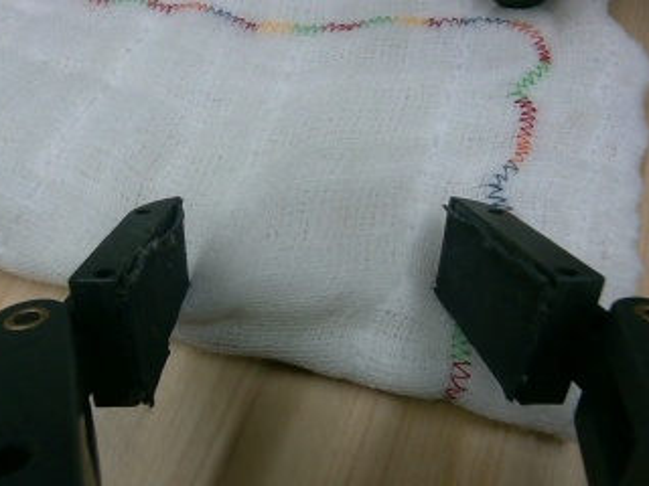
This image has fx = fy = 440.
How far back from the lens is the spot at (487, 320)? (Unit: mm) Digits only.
81

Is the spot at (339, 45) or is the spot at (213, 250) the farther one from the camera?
spot at (339, 45)

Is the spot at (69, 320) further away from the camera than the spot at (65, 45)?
no

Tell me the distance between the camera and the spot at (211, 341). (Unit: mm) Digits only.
101

